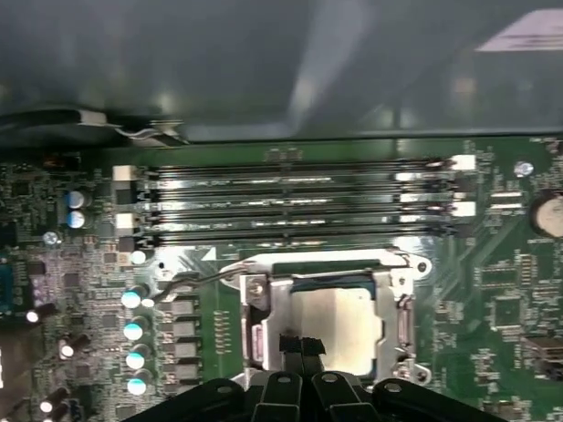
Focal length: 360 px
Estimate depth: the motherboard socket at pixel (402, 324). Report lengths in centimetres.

17.6 centimetres.

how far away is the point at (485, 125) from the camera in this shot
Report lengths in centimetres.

16.0 centimetres.

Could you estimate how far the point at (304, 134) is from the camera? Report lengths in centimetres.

16.7 centimetres.

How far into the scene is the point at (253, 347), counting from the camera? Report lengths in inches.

6.8 inches.

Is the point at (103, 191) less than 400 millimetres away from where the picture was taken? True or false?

True.

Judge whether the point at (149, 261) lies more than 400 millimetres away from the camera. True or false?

False.

